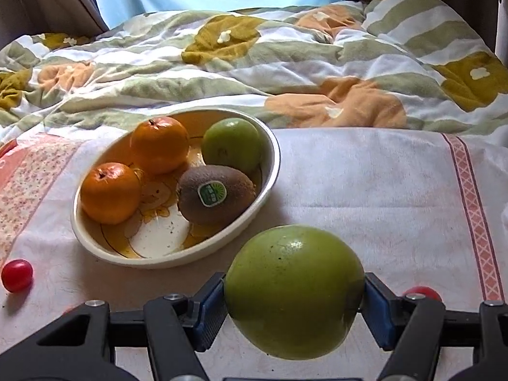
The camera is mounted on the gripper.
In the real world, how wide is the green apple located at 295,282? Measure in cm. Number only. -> 4.6
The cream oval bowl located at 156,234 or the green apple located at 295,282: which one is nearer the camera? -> green apple
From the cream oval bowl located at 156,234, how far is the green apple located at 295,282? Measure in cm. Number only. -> 21.8
